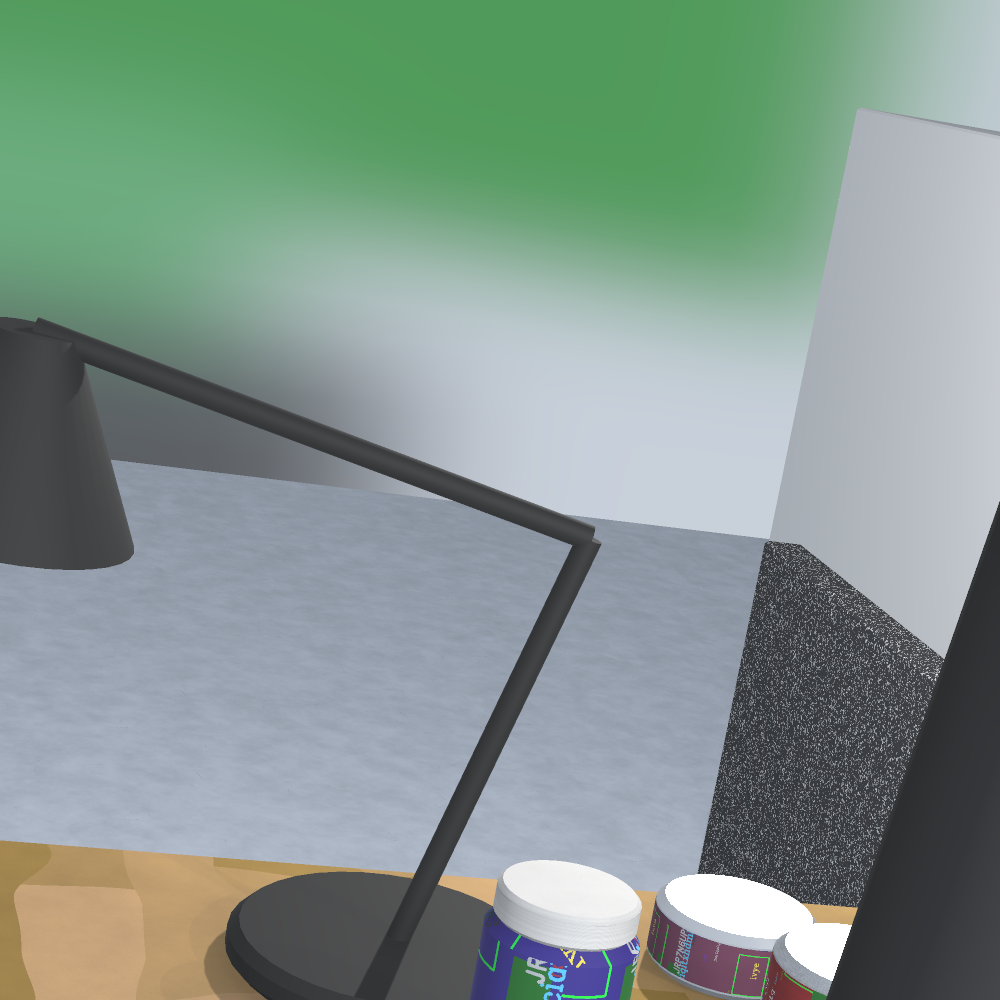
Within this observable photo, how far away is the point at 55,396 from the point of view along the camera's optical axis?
94.9cm

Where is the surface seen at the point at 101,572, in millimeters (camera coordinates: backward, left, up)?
(-4383, 806, -147)

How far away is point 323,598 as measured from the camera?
4476mm

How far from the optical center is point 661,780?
146.73 inches

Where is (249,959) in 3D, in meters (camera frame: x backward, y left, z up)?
(-1.002, 0.116, -0.212)

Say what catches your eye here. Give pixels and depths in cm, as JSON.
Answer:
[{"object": "can", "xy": [720, 933], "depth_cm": 107.6}]

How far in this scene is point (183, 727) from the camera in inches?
140.80

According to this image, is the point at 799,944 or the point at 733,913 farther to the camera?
the point at 733,913

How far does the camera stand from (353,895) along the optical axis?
108.4cm

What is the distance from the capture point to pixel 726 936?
3.527ft

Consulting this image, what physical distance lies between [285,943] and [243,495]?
4.261 metres

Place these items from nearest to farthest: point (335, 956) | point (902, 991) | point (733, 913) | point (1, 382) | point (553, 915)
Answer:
point (902, 991)
point (553, 915)
point (1, 382)
point (335, 956)
point (733, 913)

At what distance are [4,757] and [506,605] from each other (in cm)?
157.1

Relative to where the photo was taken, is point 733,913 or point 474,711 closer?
point 733,913

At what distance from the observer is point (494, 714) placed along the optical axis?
102.2 cm

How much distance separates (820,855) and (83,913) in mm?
1471

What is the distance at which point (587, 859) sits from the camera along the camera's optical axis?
3311 millimetres

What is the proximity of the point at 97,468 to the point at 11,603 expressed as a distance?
3205 mm
